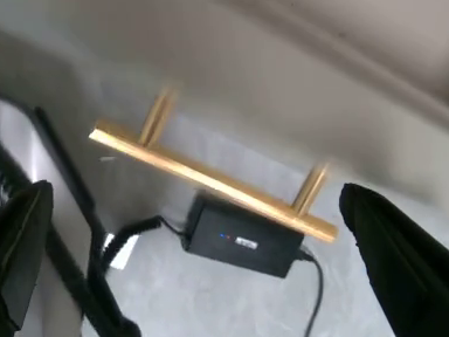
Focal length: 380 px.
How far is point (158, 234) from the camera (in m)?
0.76
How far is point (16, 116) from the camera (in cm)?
38.7
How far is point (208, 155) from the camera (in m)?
0.68
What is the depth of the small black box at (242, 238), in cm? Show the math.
True span ≈ 24.1 cm
Endpoints: (187, 219), (296, 257)
Apparent span = √((296 - 187)² + (257 - 219)²) = 115 px
Depth = focal length × true span / apparent span = 380 × 24.1 / 115 = 79.6 cm
